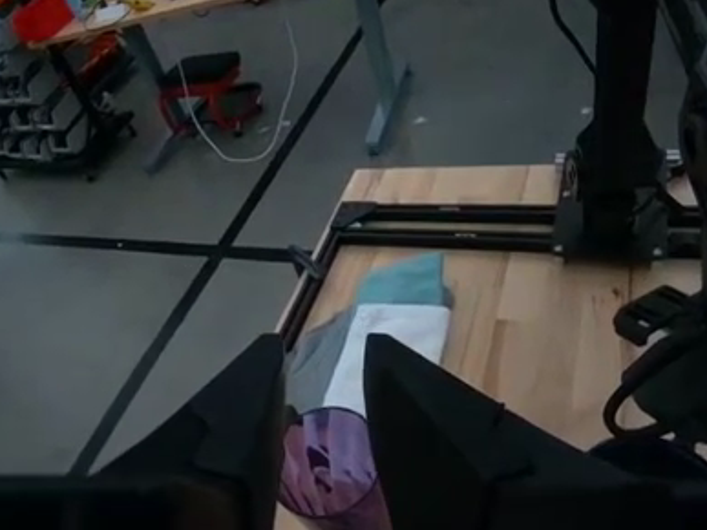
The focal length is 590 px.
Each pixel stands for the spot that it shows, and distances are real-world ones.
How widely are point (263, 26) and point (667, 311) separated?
13.624 feet

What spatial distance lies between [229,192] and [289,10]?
2.098 m

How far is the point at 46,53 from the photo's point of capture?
295.4 cm

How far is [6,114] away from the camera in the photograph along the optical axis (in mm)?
3117

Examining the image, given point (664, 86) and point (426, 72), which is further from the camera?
point (426, 72)

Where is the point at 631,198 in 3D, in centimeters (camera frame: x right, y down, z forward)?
(31.6, -7.7, 72.3)

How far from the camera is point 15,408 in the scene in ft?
6.736

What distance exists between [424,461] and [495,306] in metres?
0.709

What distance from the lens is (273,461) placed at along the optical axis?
83 millimetres

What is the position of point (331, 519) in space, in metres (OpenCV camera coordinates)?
(-0.016, 0.177, 0.411)

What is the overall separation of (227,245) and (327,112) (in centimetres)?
101.1

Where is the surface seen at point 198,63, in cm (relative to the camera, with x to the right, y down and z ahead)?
(-87.3, -113.1, 322.6)

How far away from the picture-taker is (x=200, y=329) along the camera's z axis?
2142mm

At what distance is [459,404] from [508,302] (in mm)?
711

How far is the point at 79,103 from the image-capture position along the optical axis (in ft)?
10.412

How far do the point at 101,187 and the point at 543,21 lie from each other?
250.6 centimetres

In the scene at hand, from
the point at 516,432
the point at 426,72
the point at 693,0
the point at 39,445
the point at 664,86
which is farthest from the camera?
the point at 426,72

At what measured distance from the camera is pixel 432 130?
2736mm

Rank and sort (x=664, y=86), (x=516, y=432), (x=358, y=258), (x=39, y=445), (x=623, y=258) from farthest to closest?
1. (x=664, y=86)
2. (x=39, y=445)
3. (x=358, y=258)
4. (x=623, y=258)
5. (x=516, y=432)

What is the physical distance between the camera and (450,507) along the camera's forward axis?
70 millimetres

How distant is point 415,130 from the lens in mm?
2766

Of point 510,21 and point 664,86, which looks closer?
point 664,86

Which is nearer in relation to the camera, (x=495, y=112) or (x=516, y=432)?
(x=516, y=432)
